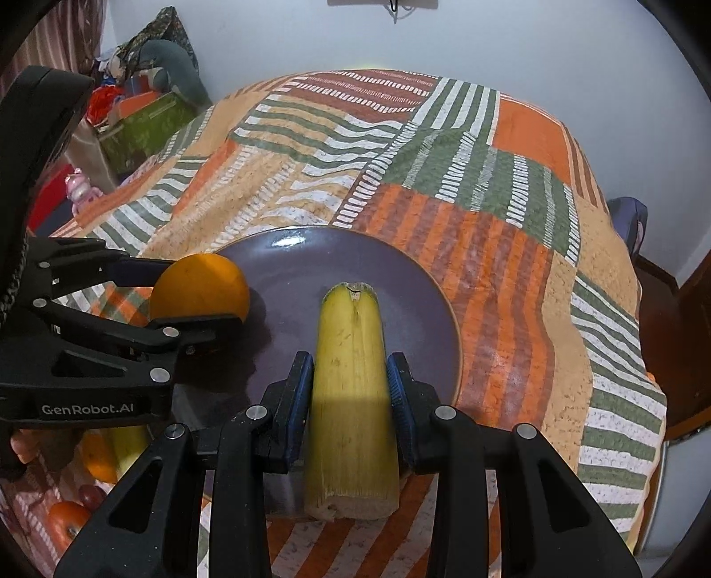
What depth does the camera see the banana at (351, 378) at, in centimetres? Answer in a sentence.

The distance from the camera to the banana at (351, 378) is 9.7 cm.

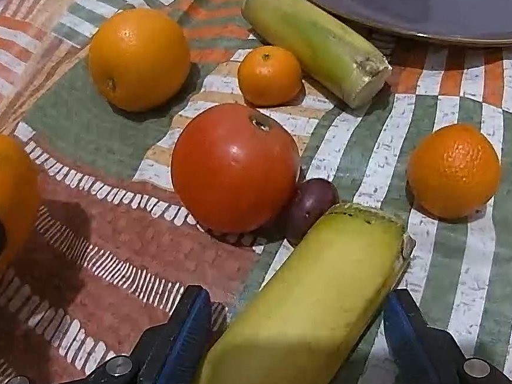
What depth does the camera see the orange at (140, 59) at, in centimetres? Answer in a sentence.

The distance from the camera to the orange at (140, 59) is 17.7 cm.

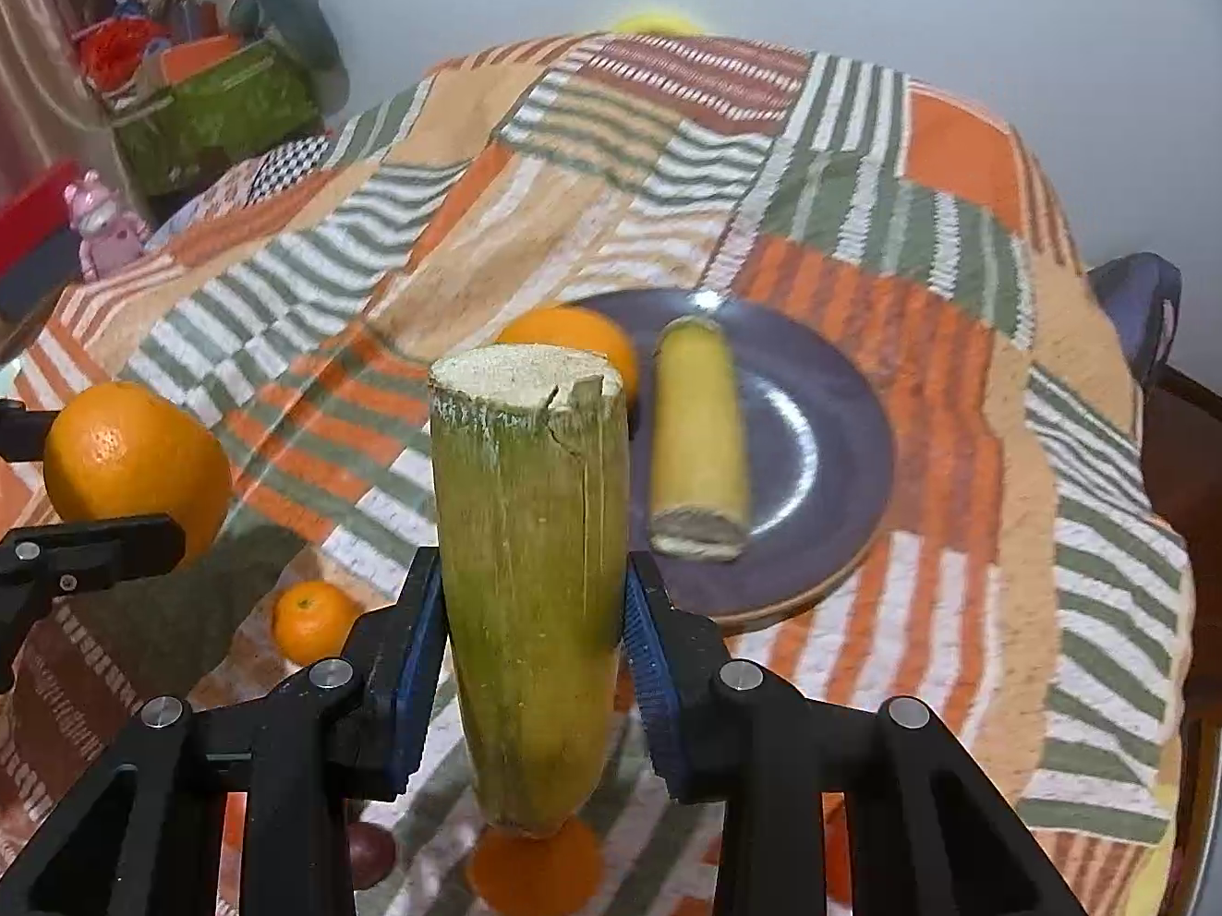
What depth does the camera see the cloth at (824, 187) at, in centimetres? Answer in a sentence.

The distance from the camera to the cloth at (824, 187) is 32.9 cm.

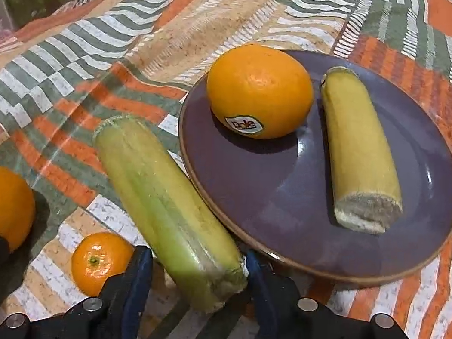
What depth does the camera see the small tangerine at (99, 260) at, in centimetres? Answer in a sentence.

The distance from the camera to the small tangerine at (99, 260) is 11.0 cm.

